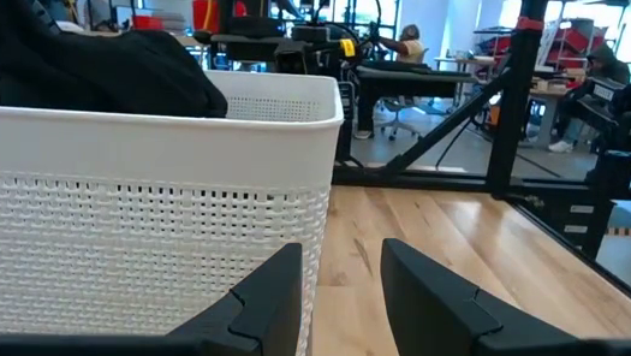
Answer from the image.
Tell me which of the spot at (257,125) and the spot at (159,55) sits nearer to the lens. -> It's the spot at (257,125).
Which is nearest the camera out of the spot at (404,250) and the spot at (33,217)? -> The spot at (404,250), it seems.
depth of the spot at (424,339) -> The depth is 8.0 cm.
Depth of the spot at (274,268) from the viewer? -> About 8.2 cm.
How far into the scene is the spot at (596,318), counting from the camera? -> 38.8 cm.
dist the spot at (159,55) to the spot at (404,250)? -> ~24.1 cm
